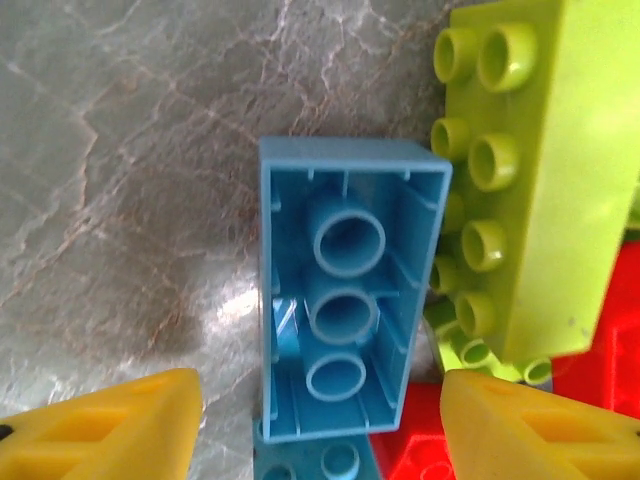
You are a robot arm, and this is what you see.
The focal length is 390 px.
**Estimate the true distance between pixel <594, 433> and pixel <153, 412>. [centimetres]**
Pixel <594, 433> and pixel <153, 412> sit about 7.5 centimetres from each other.

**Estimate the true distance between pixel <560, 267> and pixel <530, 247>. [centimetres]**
Pixel <560, 267> and pixel <530, 247> sit about 0.8 centimetres from each other.

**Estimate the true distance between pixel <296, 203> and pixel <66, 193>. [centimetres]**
Pixel <296, 203> and pixel <66, 193> sit about 4.7 centimetres from each other.

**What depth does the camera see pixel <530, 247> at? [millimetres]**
Pixel <530, 247> is at a depth of 66 millimetres.

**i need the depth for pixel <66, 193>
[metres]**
In this image, the depth of pixel <66, 193> is roughly 0.080 metres.

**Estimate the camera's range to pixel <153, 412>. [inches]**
Measured from the camera, pixel <153, 412> is 2.7 inches away.

